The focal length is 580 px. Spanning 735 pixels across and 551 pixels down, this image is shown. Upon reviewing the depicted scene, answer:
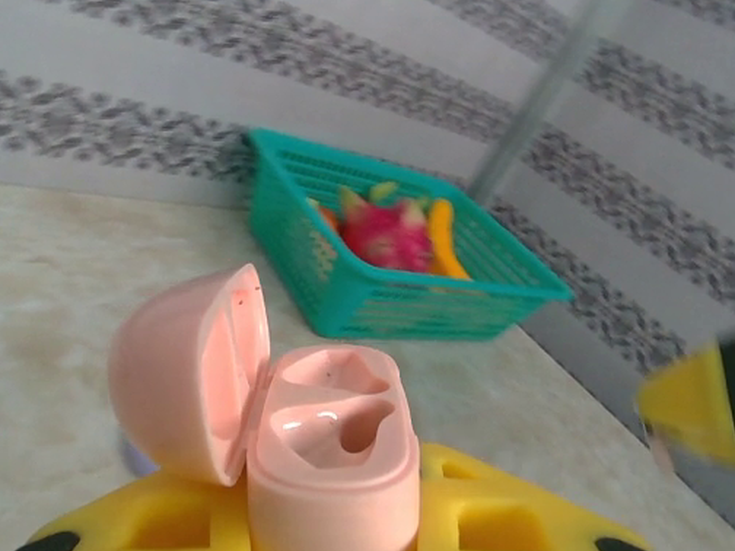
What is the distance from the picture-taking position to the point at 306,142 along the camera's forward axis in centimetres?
66.3

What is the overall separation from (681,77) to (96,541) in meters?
0.863

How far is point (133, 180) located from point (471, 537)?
577 mm

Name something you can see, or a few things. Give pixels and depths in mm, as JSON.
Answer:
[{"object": "pale pink charging case", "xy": [330, 471], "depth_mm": 62}]

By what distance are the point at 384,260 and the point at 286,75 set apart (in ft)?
0.733

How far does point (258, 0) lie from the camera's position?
1.751 feet

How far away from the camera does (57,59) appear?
1.505ft

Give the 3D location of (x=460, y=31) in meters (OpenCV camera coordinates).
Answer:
(0.114, -0.303, 0.713)

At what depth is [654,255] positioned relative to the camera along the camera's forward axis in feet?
2.540

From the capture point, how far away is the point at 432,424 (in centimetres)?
52.4

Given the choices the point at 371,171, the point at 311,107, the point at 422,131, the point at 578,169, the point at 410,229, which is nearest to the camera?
the point at 410,229

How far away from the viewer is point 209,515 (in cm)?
6.8

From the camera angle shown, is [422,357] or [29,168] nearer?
[29,168]

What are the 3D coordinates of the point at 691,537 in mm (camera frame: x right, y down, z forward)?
(319, 258, 586)

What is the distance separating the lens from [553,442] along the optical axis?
0.602 meters

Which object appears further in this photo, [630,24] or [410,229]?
[630,24]

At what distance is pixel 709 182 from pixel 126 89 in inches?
26.96

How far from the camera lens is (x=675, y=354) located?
756 mm
